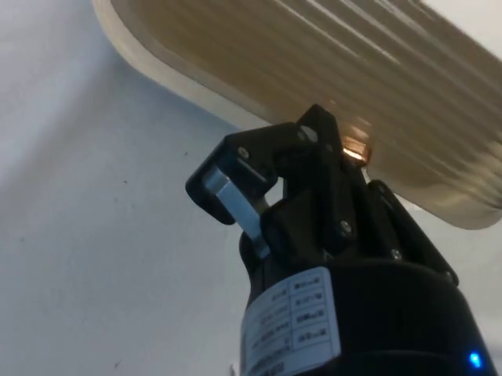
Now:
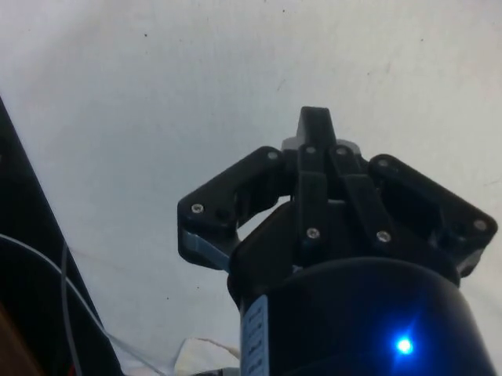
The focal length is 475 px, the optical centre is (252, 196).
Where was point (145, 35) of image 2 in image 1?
[22, 240]
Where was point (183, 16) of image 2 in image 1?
[52, 221]
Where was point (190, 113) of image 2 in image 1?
[71, 293]
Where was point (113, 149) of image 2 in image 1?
[7, 335]
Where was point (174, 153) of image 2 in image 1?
[63, 328]
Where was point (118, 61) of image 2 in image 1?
[1, 263]
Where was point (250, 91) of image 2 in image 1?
[120, 267]
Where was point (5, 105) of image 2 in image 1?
out of view
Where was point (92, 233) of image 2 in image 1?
out of view
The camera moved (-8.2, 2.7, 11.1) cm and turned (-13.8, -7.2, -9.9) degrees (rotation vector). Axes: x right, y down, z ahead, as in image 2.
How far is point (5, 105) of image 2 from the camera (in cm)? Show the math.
In image 1: out of view, so can't triangulate
Depth by eye ≈ 51.2 cm
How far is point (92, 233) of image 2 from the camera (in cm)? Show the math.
In image 1: out of view, so can't triangulate
Depth by eye ≈ 63.0 cm
